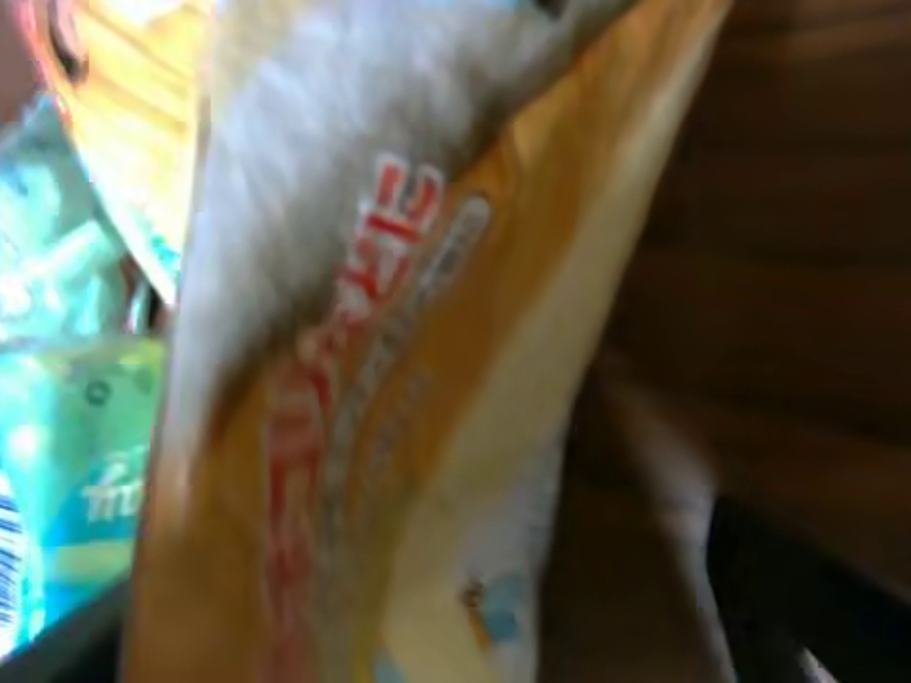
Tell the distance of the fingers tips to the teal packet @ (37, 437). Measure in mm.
78 millimeters
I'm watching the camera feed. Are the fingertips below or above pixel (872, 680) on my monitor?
above
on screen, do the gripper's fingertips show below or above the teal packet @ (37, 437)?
below
